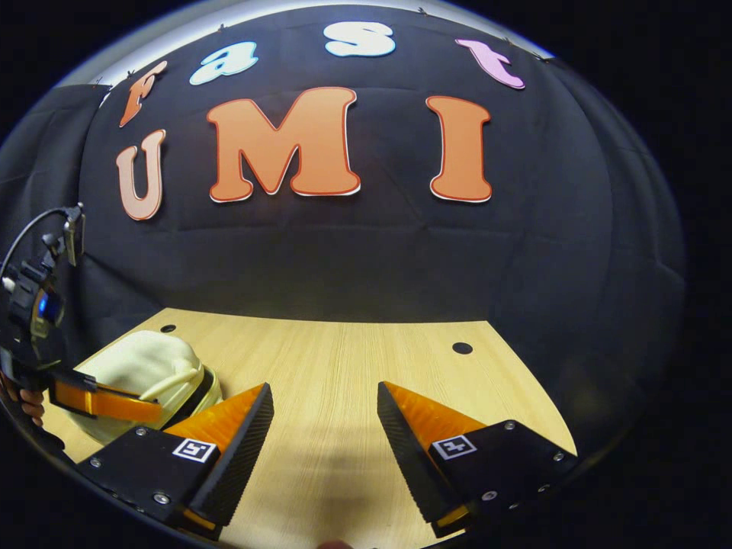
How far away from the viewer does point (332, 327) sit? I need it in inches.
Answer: Approximately 25.6 in
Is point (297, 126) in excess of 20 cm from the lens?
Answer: Yes
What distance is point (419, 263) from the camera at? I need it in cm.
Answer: Approximately 59.0 cm
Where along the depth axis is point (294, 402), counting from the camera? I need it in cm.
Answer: Approximately 37.8 cm
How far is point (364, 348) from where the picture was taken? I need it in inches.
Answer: Approximately 22.3 in
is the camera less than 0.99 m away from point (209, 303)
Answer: Yes
